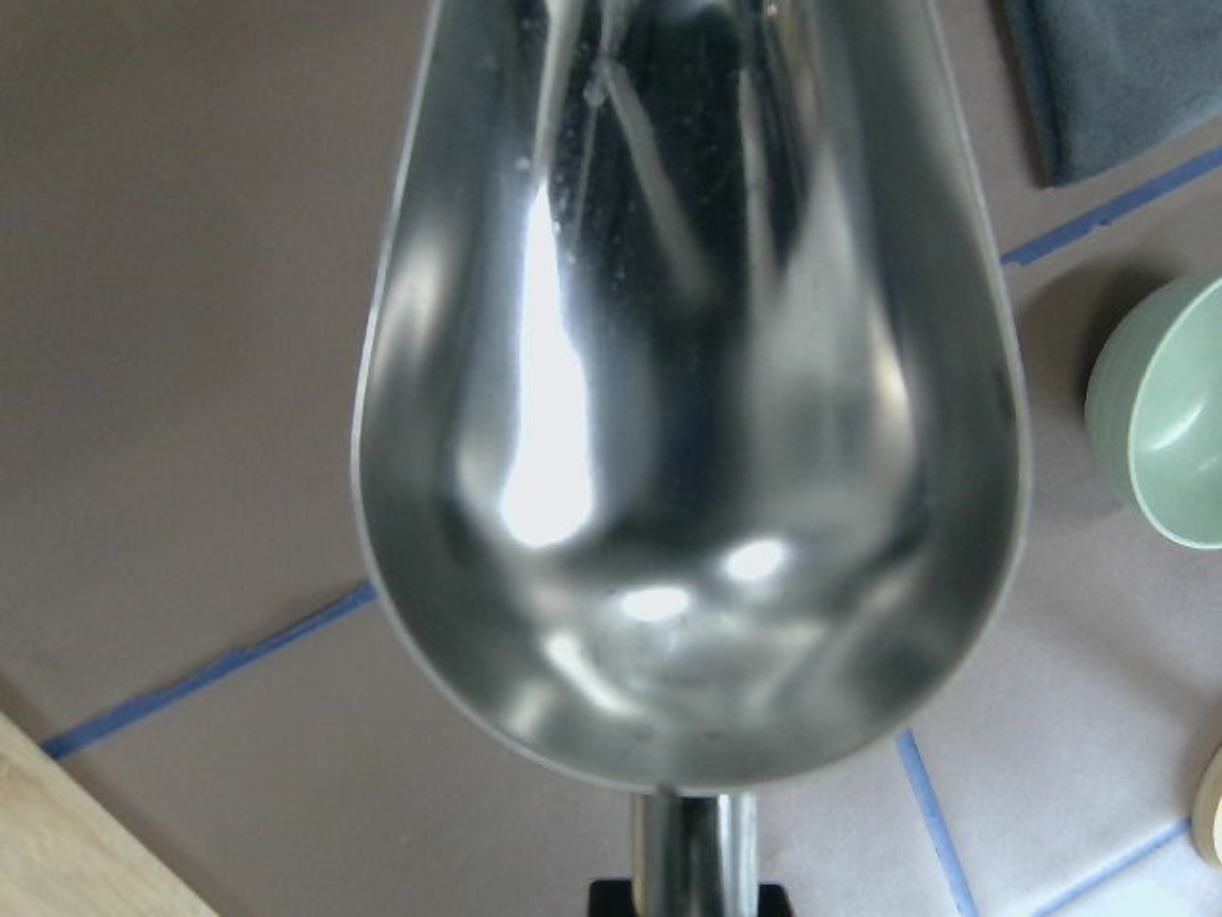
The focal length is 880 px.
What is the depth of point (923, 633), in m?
0.104
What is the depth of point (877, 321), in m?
0.109
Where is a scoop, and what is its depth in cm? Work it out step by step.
Location: (690, 440)
Edges: (354, 458), (1024, 458)
Span in pixels = 1024 - 354 = 670 px
Actual span ≈ 8.7 cm
Distance from the camera = focal length × actual span / span in pixels = 880 × 8.7 / 670 = 11.4 cm
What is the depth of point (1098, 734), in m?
0.524
